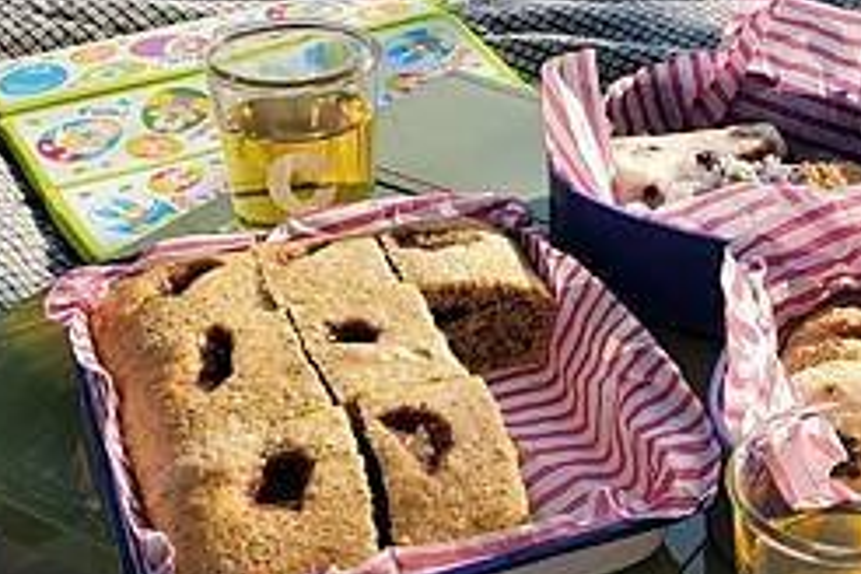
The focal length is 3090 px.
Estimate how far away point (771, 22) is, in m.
1.351
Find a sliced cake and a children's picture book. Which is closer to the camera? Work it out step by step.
Sliced cake: pixel (204, 379), depth ~ 112.3 cm
Children's picture book: pixel (162, 113), depth ~ 167.2 cm
Comparison: 112.3 < 167.2
Closer to the camera: sliced cake
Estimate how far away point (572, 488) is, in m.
1.111
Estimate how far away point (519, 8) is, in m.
1.870
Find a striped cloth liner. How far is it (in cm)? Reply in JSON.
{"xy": [551, 411], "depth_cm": 116.1}
